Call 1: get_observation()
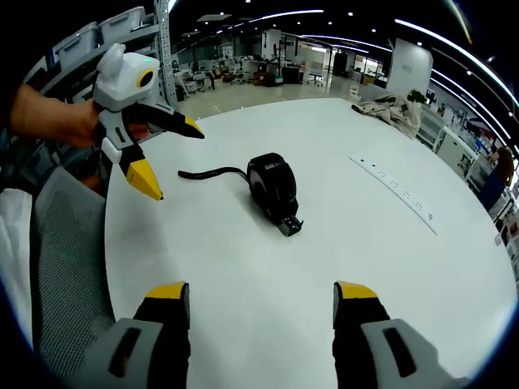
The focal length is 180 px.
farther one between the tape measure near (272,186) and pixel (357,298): the tape measure near (272,186)
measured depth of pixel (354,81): 437.8 cm
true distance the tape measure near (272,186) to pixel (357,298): 17.4 cm
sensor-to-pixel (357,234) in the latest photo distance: 24.7 cm
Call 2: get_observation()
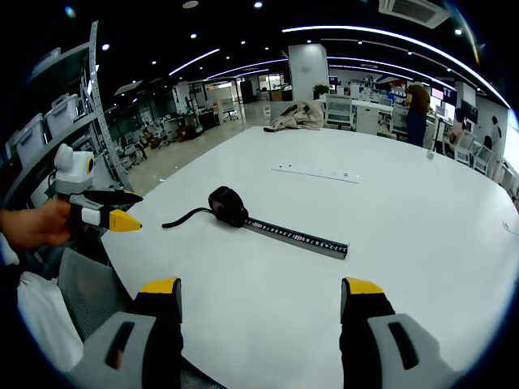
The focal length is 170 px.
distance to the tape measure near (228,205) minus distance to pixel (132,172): -285.2 cm
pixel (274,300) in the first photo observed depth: 18.5 cm
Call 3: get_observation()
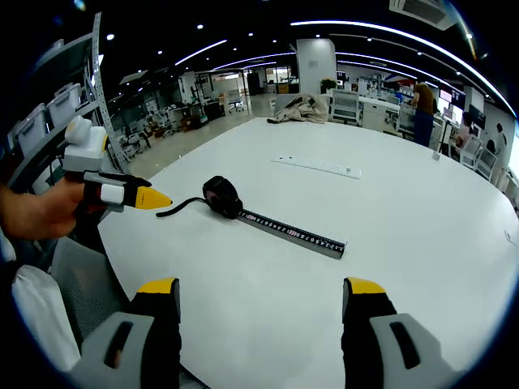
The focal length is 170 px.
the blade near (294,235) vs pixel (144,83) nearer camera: the blade near (294,235)
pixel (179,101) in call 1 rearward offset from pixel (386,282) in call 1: 324.1 cm
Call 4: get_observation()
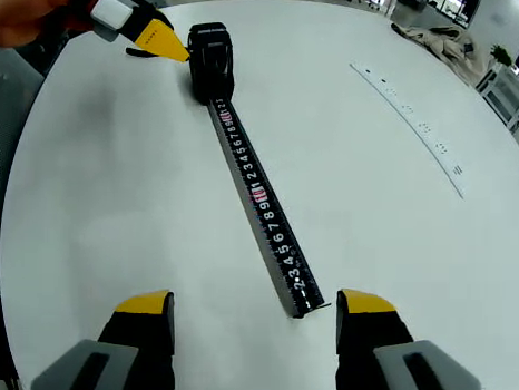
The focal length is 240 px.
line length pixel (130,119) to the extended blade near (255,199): 18.1 cm
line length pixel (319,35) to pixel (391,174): 36.1 cm
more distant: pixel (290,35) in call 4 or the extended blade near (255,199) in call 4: pixel (290,35) in call 4
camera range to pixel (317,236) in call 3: 29.9 cm
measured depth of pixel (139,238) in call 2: 40.5 cm
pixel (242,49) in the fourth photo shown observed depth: 34.0 cm
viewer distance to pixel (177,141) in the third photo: 362.9 cm
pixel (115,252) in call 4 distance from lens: 16.8 cm
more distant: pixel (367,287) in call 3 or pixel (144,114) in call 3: pixel (144,114) in call 3
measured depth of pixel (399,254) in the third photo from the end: 25.9 cm
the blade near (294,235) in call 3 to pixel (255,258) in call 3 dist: 8.4 cm
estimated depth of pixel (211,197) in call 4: 20.3 cm
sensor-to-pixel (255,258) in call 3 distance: 29.8 cm
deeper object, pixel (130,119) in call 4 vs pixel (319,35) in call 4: pixel (319,35) in call 4
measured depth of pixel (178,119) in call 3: 441.5 cm
